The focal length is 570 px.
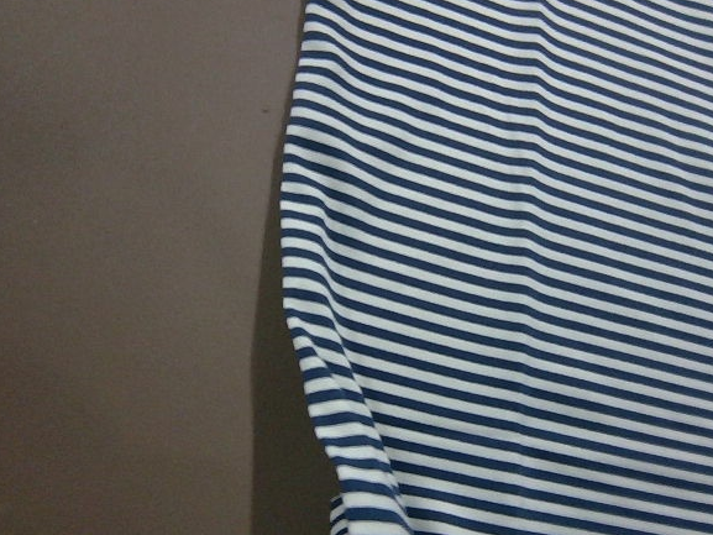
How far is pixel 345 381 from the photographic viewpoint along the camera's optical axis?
17.4cm

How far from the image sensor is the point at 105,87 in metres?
0.183

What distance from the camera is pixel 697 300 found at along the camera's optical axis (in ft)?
0.738

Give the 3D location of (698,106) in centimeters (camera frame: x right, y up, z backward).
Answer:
(15.1, 7.1, -25.0)

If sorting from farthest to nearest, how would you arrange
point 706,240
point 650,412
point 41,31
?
1. point 706,240
2. point 650,412
3. point 41,31

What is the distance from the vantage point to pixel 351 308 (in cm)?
18.9

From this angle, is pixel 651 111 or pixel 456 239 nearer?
pixel 456 239

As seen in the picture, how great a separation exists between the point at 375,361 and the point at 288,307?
34mm

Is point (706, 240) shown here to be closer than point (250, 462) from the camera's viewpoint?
No

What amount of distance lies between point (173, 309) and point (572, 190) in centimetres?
15.4

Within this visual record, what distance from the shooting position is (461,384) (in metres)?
0.193

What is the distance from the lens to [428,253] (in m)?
0.202

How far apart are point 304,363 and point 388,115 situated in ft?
0.323

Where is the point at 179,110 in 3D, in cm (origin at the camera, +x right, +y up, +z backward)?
(-5.6, 5.0, -18.6)

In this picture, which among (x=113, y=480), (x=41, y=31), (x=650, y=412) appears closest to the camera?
(x=113, y=480)

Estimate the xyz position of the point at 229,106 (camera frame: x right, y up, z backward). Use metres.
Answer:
(-0.041, 0.052, -0.190)

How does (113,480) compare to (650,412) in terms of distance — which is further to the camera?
(650,412)

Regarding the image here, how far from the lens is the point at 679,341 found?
21.8 centimetres

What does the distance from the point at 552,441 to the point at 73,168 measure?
17.9 centimetres

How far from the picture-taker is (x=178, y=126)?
0.185m

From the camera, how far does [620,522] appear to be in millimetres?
195

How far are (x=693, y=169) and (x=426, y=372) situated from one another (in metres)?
0.150

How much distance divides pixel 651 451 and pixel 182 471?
162 millimetres
